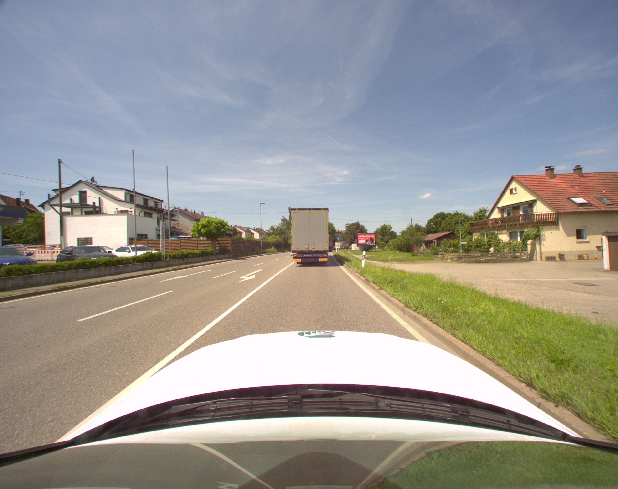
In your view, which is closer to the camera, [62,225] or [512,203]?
[512,203]

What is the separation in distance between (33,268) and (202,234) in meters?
14.3

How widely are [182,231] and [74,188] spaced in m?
13.5

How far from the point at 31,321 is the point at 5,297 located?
366cm

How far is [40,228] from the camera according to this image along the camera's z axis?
3031cm

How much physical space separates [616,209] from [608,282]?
56.2 feet

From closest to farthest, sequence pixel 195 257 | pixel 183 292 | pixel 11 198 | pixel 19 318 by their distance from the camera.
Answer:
pixel 19 318, pixel 183 292, pixel 195 257, pixel 11 198

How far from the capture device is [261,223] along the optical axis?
122ft

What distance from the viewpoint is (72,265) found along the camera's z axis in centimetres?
1009

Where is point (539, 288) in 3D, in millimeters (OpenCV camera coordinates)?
(9762, 1920, 9961)

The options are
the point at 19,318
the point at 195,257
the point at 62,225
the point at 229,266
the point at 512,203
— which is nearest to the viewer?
the point at 19,318

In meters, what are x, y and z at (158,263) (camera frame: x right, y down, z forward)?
(-9.99, 1.26, 14.90)

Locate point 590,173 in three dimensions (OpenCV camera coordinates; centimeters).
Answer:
(3113, -767, 2595)

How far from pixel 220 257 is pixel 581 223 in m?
34.9

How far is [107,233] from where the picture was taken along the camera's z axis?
25.5 m

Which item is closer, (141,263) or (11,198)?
(141,263)

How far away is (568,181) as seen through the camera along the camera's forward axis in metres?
25.0

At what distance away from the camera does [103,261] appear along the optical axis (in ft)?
36.9

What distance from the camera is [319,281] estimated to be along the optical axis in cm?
954

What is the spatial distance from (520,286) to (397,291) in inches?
318

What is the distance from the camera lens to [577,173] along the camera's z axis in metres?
25.8

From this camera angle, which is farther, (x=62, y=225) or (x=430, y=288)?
(x=62, y=225)

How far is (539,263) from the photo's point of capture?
1988 centimetres
